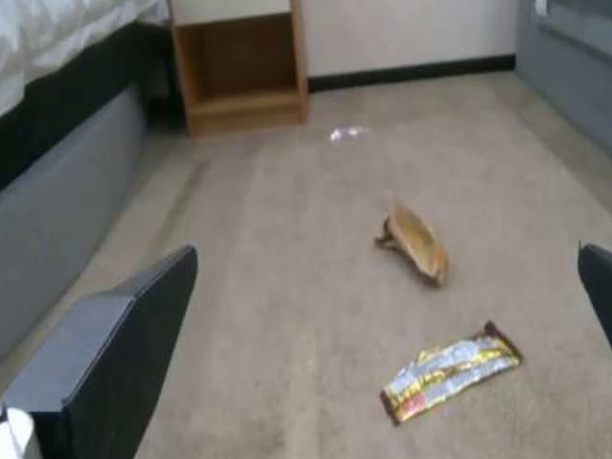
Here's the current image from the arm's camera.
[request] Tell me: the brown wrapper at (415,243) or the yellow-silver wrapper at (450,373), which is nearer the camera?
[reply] The yellow-silver wrapper, by the look of it.
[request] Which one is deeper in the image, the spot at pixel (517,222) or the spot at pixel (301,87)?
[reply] Looks like the spot at pixel (301,87).
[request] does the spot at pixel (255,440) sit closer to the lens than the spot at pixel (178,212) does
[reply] Yep
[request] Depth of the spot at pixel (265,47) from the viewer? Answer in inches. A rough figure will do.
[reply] Somewhere near 70 inches.
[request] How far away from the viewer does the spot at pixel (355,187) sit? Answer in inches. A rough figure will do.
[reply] It's roughly 46 inches from the lens.
